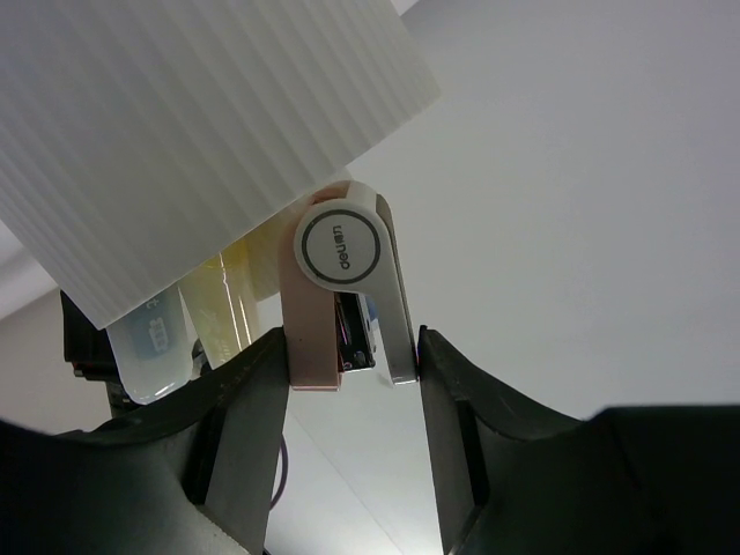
the small pink-and-silver block at (334,249) depth (inches):
4.8
the spot at pixel (398,63) depth (inches):
5.0
the spot at pixel (508,135) depth (inches):
24.0
the spot at pixel (280,185) depth (inches):
4.2
the spot at pixel (562,356) depth (inches):
30.5
